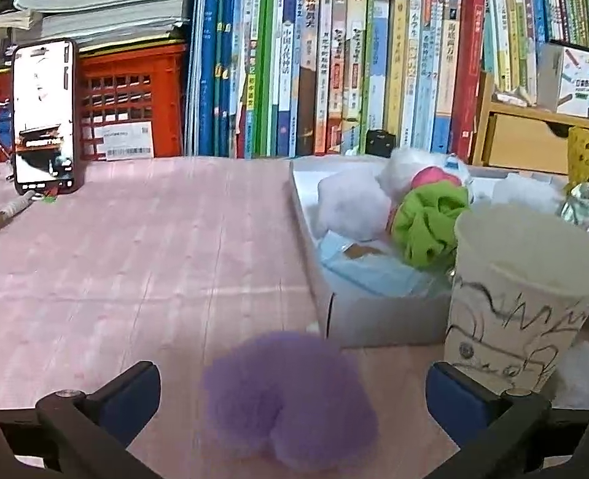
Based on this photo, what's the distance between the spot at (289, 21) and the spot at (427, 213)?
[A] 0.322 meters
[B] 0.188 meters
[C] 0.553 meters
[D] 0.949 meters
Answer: A
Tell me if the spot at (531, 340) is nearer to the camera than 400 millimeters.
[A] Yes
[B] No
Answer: A
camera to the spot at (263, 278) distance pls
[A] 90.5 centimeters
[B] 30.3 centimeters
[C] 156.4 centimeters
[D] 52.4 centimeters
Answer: B
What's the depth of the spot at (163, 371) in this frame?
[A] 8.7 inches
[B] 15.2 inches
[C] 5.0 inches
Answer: A
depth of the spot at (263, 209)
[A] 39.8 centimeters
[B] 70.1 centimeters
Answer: A
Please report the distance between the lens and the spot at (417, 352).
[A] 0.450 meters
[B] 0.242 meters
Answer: B
